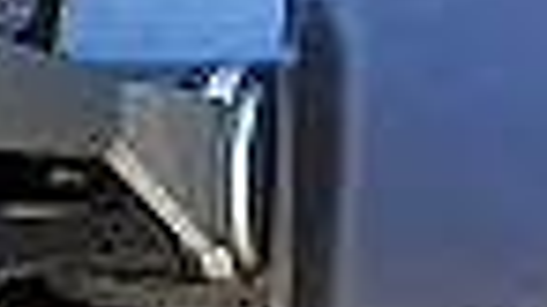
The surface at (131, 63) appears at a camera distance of 445 mm.
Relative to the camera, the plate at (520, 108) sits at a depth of 383 mm.
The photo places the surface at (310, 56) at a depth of 402 mm.
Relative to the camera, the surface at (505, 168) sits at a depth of 376 mm.
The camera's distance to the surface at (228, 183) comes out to 333 mm.
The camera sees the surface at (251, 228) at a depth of 358 mm.
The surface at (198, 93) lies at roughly 342 mm from the camera.
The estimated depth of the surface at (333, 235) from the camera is 383 mm.
